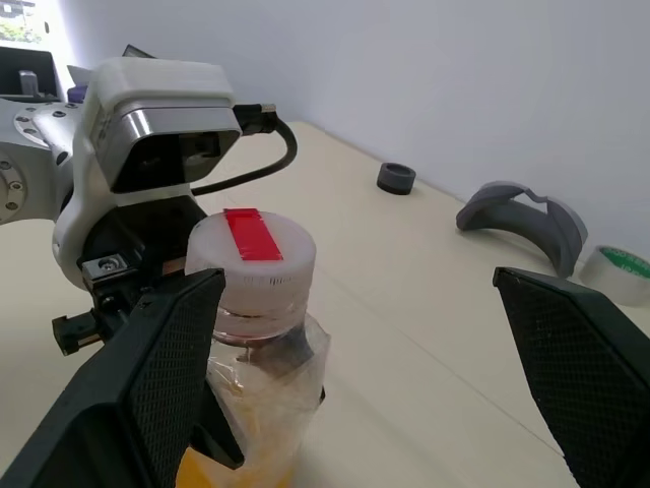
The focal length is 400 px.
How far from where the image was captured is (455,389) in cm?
34.5

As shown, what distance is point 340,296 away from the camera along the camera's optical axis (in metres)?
0.42

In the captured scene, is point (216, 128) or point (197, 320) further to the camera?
point (216, 128)

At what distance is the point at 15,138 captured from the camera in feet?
0.61

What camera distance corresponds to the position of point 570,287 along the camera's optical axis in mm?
80

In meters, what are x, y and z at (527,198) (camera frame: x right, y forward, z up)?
(0.326, 0.602, 0.066)

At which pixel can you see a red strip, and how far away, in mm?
(254,235), 135 mm

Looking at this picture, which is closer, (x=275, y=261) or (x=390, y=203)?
(x=275, y=261)

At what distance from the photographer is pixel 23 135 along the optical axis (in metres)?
0.19

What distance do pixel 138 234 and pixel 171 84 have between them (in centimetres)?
6.1

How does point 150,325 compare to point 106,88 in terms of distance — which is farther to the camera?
point 106,88

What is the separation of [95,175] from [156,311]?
0.09 m

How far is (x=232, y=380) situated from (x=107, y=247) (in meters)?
0.08

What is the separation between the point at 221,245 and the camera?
0.422 feet

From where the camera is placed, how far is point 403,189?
71.3 centimetres

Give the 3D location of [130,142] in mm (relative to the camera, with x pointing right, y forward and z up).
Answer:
(-55, 119, 30)

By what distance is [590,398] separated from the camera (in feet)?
0.22

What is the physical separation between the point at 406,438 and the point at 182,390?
0.27m
